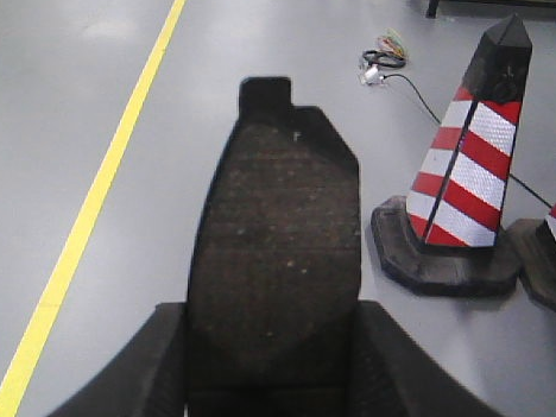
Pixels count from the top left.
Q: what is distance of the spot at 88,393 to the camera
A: Approx. 9.0 cm.
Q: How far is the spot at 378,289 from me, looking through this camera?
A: Approx. 152.2 cm.
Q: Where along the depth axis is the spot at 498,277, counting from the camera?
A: Approx. 150.8 cm.
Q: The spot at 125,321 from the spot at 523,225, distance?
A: Approx. 115.4 cm.
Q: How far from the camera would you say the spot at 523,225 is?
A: Approx. 173.8 cm.
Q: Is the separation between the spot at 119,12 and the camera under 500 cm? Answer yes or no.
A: Yes.
